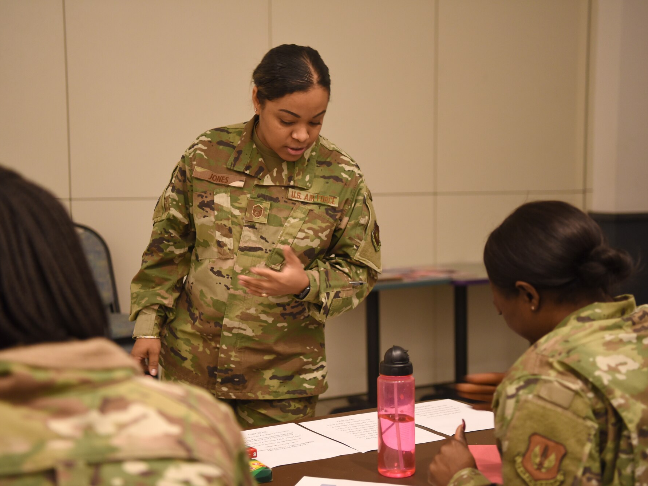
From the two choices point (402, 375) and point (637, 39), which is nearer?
point (402, 375)

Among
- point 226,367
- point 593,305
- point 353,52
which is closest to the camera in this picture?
point 593,305

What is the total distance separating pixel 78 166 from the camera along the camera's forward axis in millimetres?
3600

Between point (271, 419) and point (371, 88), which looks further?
point (371, 88)

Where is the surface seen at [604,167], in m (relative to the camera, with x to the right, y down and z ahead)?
(1.92, -0.52, 4.61)

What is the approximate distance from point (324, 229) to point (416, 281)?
5.92 ft

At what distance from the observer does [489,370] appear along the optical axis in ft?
15.3

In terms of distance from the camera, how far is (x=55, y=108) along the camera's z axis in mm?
3528

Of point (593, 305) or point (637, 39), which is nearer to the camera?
point (593, 305)

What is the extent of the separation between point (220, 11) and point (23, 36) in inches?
41.0

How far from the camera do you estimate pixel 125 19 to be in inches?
142

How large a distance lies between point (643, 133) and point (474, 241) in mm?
1359

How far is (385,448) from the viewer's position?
1.35m

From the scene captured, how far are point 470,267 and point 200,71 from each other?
2007 mm

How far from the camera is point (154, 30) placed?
12.0ft

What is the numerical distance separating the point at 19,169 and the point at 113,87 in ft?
2.13

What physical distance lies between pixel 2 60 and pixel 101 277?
120 centimetres

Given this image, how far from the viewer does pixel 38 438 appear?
613mm

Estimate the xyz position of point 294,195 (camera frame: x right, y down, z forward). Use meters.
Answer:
(-0.08, -0.13, 1.87)

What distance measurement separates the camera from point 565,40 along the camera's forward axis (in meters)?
4.62

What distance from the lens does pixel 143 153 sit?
370cm

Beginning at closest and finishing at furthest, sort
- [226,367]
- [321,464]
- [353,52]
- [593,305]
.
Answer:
[593,305], [321,464], [226,367], [353,52]

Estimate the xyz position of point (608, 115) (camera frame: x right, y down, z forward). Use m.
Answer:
(1.93, -0.86, 4.57)
